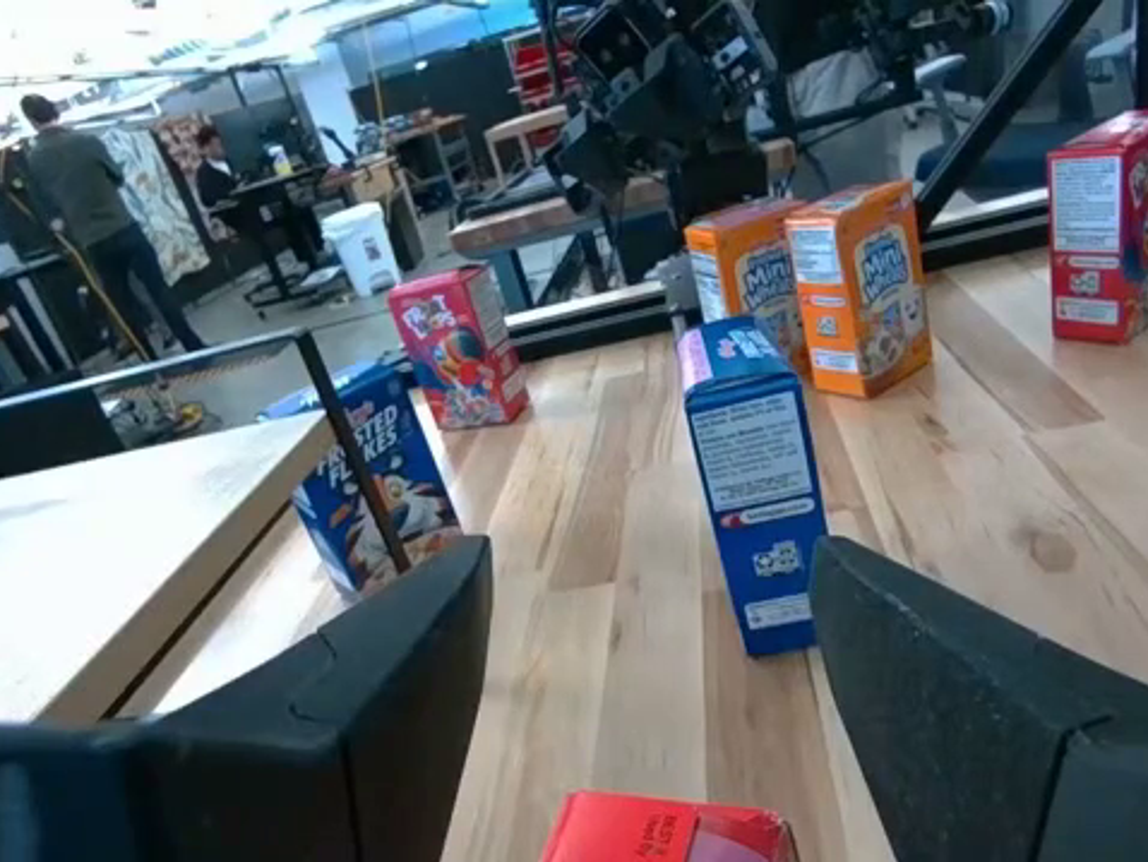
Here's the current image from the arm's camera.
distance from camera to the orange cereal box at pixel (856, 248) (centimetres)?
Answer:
47.0 centimetres
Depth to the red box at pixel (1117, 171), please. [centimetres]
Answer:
43.5 centimetres
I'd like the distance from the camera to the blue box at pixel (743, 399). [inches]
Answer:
10.8 inches
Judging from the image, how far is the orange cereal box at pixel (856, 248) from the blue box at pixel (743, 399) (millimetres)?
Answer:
245 millimetres
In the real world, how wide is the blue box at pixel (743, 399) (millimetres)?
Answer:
40 millimetres
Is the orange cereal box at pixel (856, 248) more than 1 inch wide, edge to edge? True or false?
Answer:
True
